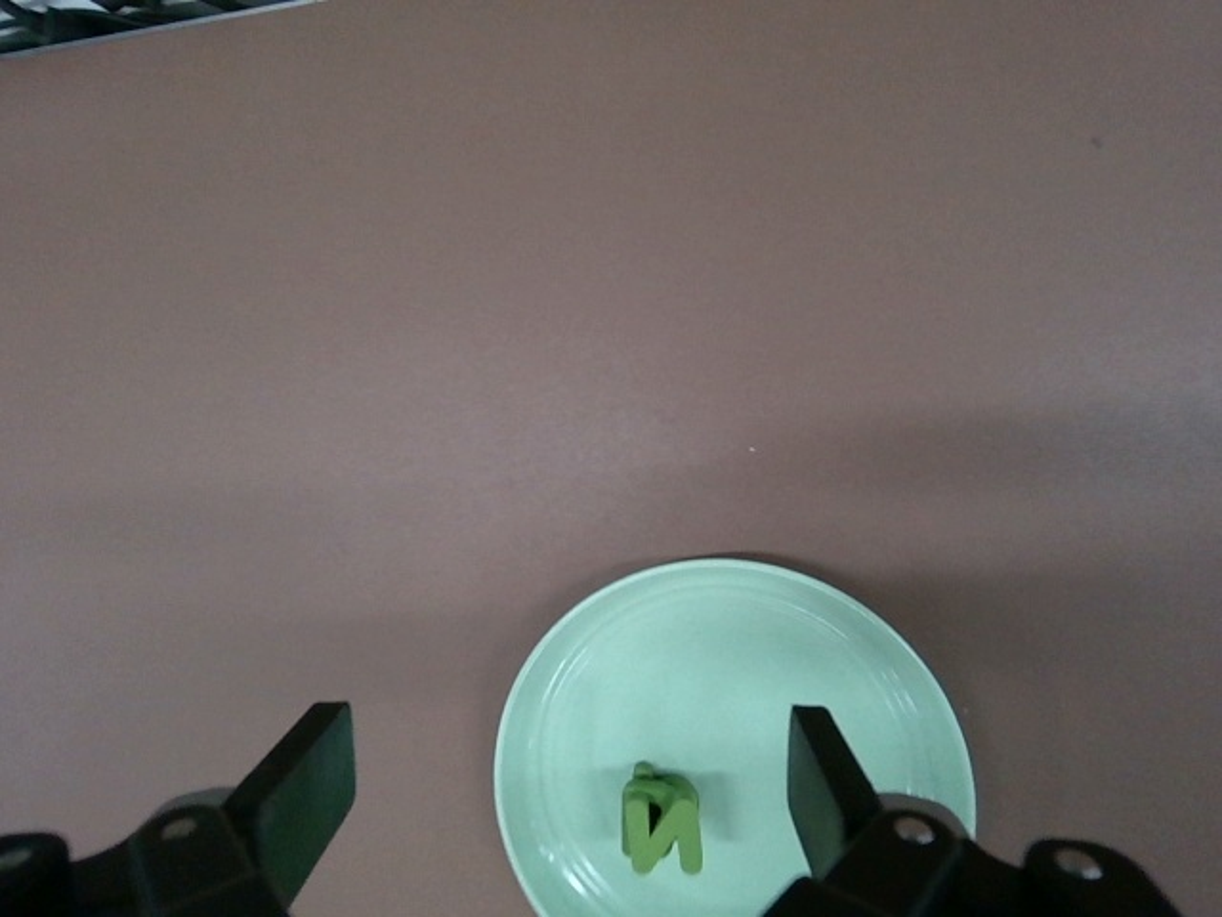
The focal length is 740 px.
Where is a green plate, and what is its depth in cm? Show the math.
Location: (680, 667)
Edge pixels: (499, 819), (918, 658)
Size in the image = √((918 − 499)² + (819 − 658)²) = 449 px
Physical size ≈ 19.3 cm
Distance = focal length × physical size ÷ size in the image = 740 × 19.3 ÷ 449 = 31.8 cm
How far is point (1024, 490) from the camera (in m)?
0.310
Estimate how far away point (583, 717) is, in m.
0.342
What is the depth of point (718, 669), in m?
0.331
